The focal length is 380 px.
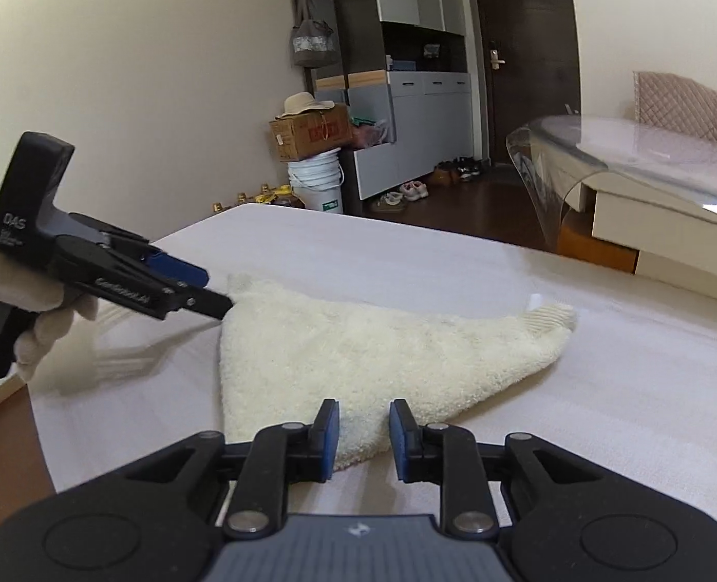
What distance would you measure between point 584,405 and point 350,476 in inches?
4.71

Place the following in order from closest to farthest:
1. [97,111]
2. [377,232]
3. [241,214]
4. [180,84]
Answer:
[377,232] → [241,214] → [97,111] → [180,84]

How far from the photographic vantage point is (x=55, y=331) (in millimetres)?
183

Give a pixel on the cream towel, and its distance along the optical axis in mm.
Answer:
(359, 354), 199 mm

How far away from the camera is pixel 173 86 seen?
4.934 feet

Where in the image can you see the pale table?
(616, 385)

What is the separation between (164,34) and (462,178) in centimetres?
221.3

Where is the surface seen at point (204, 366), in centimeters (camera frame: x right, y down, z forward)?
(-9.8, 4.7, 22.8)

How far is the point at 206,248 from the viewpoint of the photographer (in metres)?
0.42

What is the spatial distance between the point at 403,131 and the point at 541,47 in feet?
4.84

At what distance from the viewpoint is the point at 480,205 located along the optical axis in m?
2.28

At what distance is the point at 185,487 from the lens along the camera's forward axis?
0.196 ft

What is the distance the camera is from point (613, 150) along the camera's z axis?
0.937ft

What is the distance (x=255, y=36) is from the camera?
1724 millimetres

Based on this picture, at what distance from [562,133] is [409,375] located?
14.09 inches

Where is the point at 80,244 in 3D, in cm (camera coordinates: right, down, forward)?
(-15.6, -3.0, 17.4)

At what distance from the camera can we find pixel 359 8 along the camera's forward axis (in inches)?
76.25

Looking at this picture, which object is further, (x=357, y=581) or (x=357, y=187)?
(x=357, y=187)

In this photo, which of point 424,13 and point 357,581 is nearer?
point 357,581
